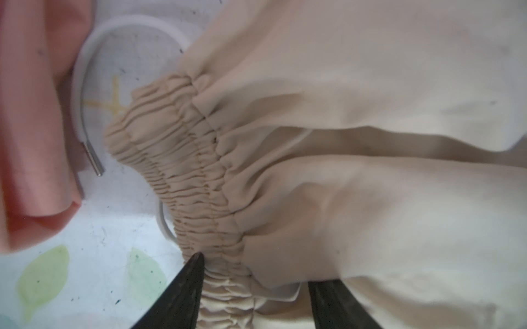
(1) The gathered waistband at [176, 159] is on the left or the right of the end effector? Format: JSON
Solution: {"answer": "left"}
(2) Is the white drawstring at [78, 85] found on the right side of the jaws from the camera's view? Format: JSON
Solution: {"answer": false}
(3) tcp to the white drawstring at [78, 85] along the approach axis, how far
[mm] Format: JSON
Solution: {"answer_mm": 43}
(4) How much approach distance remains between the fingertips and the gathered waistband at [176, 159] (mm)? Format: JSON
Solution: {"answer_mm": 19}
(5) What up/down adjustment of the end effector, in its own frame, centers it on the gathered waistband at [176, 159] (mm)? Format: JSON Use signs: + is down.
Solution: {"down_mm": -47}
